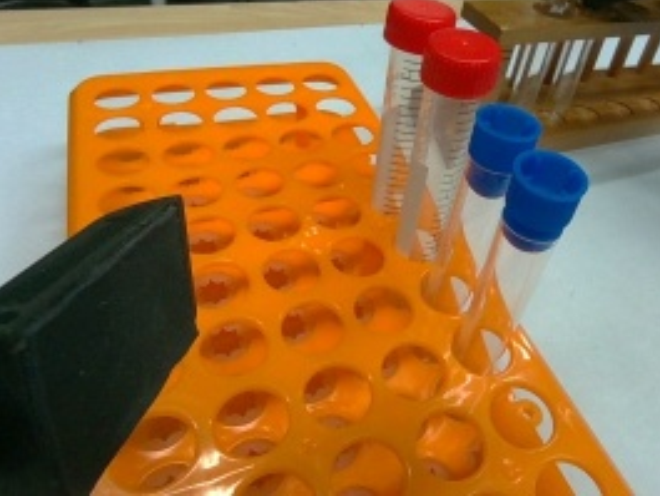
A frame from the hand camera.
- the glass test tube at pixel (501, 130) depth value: 128 mm.
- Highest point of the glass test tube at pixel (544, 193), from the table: 116 mm.
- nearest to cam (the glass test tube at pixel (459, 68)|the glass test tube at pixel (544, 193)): The glass test tube at pixel (544, 193).
